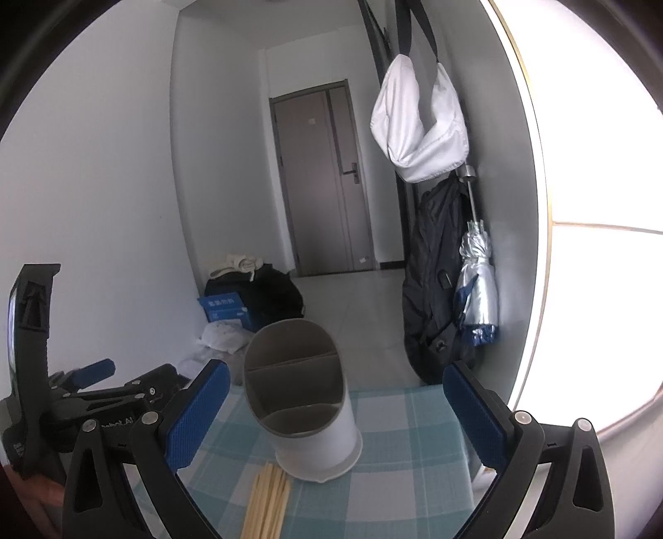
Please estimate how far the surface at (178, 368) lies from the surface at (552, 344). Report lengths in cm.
142.4 cm
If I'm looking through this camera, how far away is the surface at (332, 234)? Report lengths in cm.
256.3 cm
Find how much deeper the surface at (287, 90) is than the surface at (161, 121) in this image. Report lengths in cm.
114.0 cm
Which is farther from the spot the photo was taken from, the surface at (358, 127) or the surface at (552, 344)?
The surface at (358, 127)
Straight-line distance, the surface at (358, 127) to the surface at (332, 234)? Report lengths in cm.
113.0 cm
